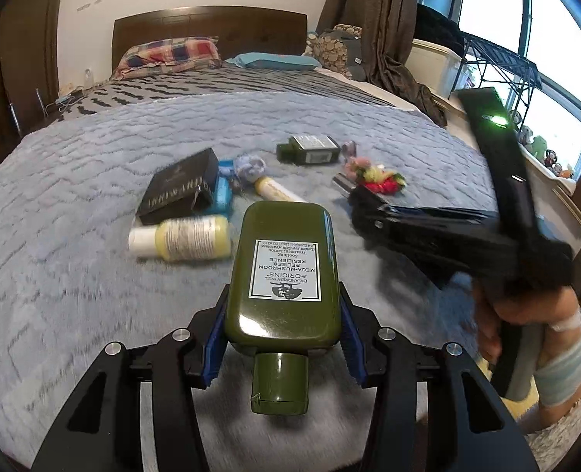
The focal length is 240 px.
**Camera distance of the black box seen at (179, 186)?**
The black box seen at (179, 186) appears at a camera distance of 17.9 cm.

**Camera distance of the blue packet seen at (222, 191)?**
The blue packet seen at (222, 191) appears at a camera distance of 20.6 cm.

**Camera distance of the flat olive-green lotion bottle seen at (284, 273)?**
The flat olive-green lotion bottle seen at (284, 273) appears at a camera distance of 10.2 cm.

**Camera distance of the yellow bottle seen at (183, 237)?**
The yellow bottle seen at (183, 237) appears at a camera distance of 15.6 cm.

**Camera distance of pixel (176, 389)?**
Pixel (176, 389) appears at a camera distance of 5.0 cm.

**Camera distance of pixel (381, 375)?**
Pixel (381, 375) appears at a camera distance of 6.2 cm.

